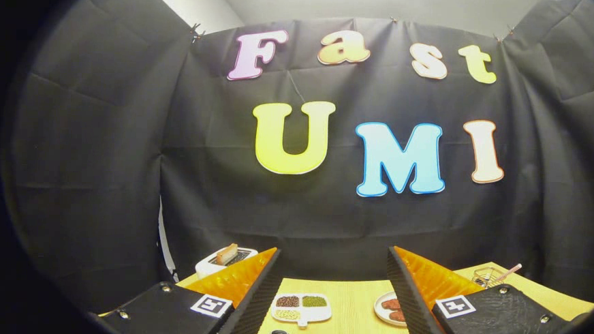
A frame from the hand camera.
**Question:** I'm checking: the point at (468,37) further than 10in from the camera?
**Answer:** yes

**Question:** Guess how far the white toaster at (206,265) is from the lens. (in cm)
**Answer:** Maybe 47.7cm.

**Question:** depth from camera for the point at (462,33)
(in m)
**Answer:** 0.699m, roughly.

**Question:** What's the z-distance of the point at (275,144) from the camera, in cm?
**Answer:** That's 79.3cm.

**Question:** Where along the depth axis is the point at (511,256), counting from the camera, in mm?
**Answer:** That's 560mm.

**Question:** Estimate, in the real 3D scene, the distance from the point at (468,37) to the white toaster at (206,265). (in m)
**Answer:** My estimate is 1.505m.

